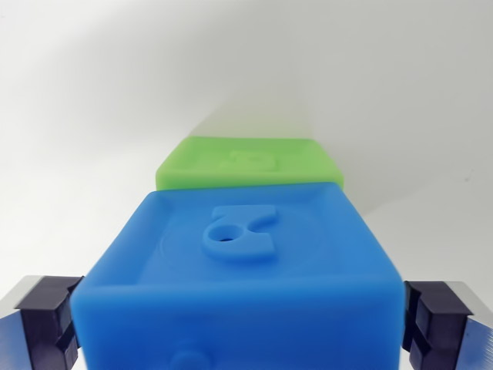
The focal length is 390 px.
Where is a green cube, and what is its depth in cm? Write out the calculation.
Location: (202, 162)
Endpoints: (162, 163), (332, 161)
Span in pixels = √((332 − 162)² + (163 − 161)²) = 170 px
Physical span ≈ 5.7 cm
Depth = focal length × physical span ÷ span in pixels = 390 × 5.7 ÷ 170 = 13.1 cm
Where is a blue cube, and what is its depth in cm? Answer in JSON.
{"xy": [269, 310], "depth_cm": 6.5}
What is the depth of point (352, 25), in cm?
14.9
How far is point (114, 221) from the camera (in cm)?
17.3
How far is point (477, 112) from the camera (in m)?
0.158
